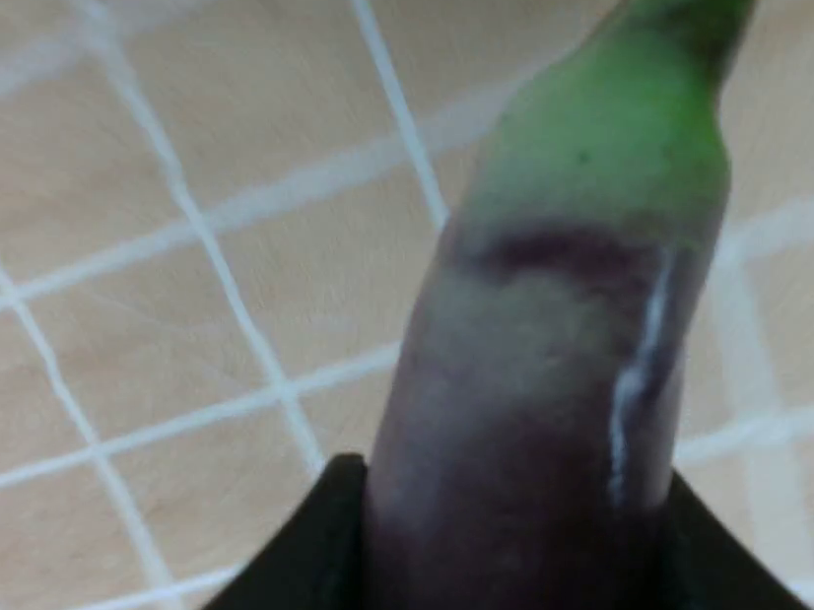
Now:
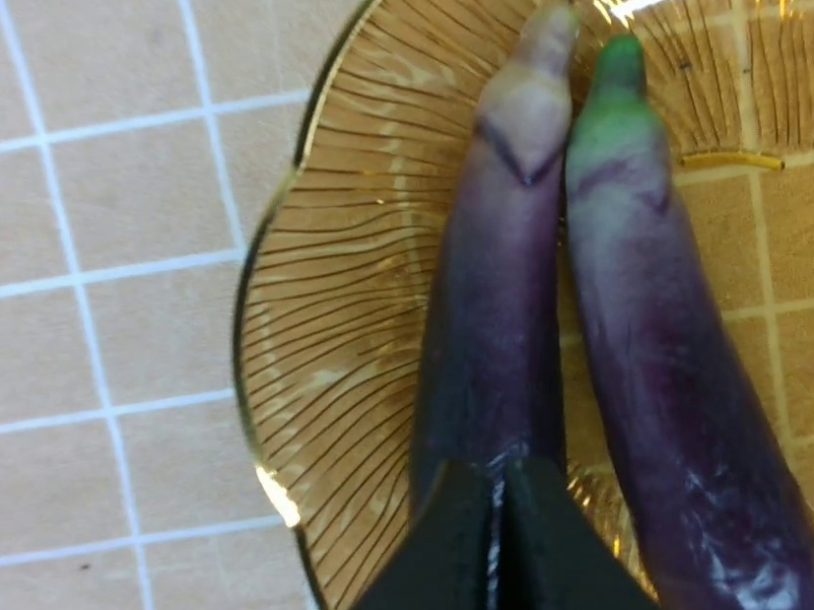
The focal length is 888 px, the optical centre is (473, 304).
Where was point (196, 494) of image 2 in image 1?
out of view
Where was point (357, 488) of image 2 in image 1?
out of view
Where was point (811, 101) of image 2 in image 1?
out of view
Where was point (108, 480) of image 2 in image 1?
out of view
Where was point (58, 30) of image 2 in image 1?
out of view
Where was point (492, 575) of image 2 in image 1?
on the gripper
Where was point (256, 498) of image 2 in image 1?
out of view
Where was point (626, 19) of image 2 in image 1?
out of view
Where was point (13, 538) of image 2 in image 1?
out of view
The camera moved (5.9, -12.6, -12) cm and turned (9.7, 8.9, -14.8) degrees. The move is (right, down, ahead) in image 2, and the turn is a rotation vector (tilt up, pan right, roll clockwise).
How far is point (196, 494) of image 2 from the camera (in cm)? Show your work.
Same point in image 1: out of view, so can't triangulate
Estimated depth: about 25.9 cm
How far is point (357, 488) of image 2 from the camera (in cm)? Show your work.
Same point in image 1: out of view, so can't triangulate
Estimated depth: about 23.4 cm
